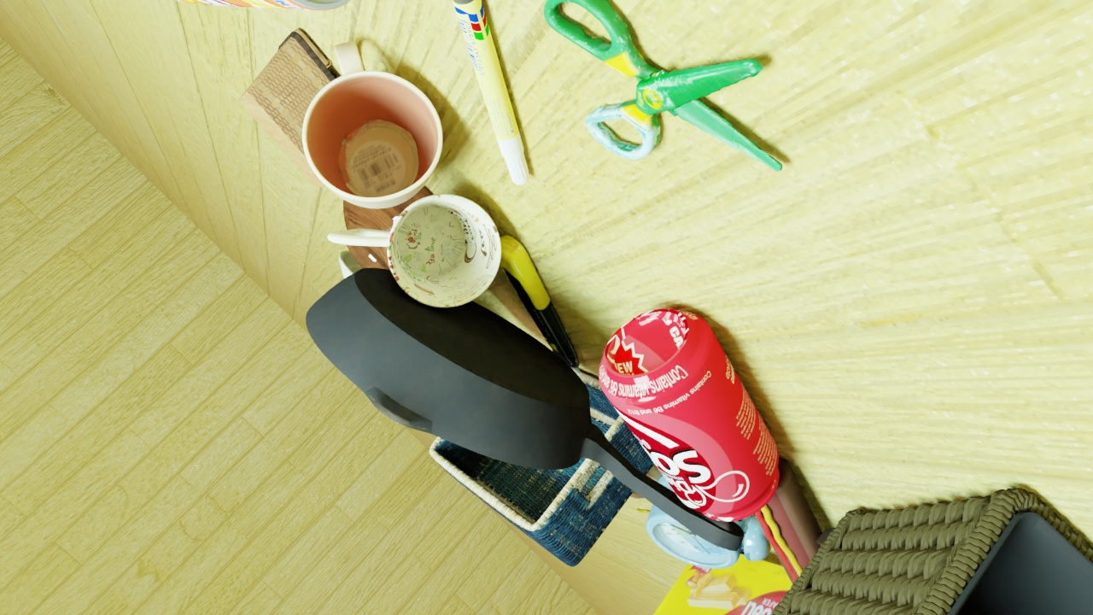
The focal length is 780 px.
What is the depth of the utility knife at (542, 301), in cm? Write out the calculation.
Opposite edges: (501, 235), (575, 367)
Actual span parallel to the image plane ≈ 12.6 cm
Apparent span = sqrt((575 - 501)^2 + (367 - 235)^2) = 151 px
Distance = focal length * actual span / apparent span = 780 * 12.6 / 151 = 65.1 cm
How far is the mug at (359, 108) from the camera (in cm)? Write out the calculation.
Opposite edges: (313, 97), (430, 176)
Actual span parallel to the image plane ≈ 9.6 cm
Apparent span = sqrt((430 - 313)^2 + (176 - 97)^2) = 141 px
Distance = focal length * actual span / apparent span = 780 * 9.6 / 141 = 53.1 cm
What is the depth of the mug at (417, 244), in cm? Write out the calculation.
Opposite edges: (327, 237), (501, 238)
Actual span parallel to the image plane ≈ 13.2 cm
Apparent span = sqrt((501 - 327)^2 + (238 - 237)^2) = 174 px
Distance = focal length * actual span / apparent span = 780 * 13.2 / 174 = 59.2 cm
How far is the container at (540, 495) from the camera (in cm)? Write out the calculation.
Opposite edges: (437, 439), (584, 557)
Actual span parallel to the image plane ≈ 17.6 cm
Apparent span = sqrt((584 - 437)^2 + (557 - 439)^2) = 189 px
Distance = focal length * actual span / apparent span = 780 * 17.6 / 189 = 72.6 cm
